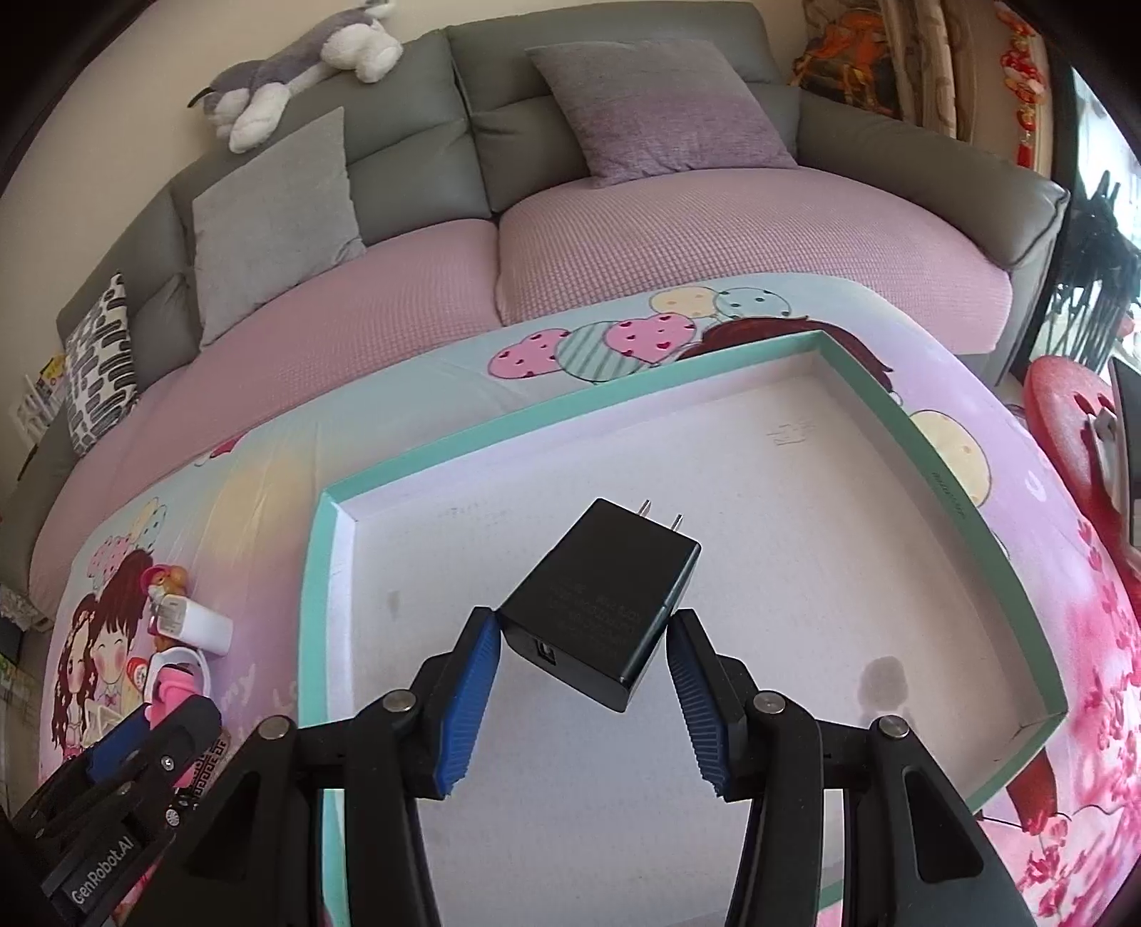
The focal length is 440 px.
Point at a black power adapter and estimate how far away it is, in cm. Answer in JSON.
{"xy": [588, 616], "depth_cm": 11.1}
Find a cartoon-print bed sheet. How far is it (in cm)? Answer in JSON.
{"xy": [232, 516], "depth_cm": 26.6}
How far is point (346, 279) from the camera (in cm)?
54.2
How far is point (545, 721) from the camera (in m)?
0.152
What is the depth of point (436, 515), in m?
0.220
